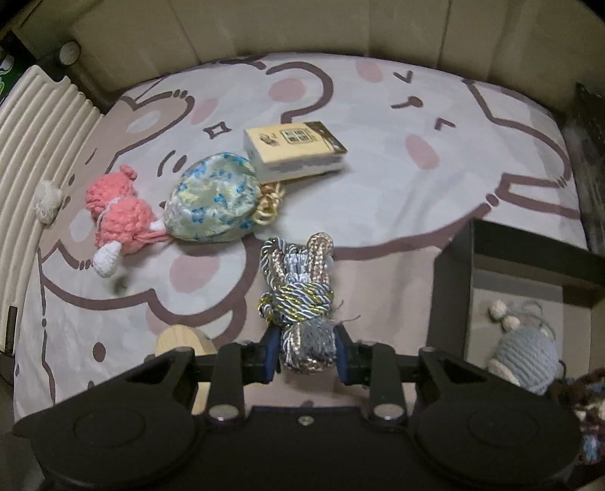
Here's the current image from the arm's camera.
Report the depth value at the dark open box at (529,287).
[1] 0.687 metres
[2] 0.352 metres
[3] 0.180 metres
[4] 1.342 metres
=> 3
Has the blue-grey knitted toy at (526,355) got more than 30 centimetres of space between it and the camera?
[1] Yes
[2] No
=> 2
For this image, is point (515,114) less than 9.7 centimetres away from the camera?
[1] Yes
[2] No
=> 2
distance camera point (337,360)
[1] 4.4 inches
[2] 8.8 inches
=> 1
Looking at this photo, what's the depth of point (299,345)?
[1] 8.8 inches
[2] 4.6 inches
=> 2
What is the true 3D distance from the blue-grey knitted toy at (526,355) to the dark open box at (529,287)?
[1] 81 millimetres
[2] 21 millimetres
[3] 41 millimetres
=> 1
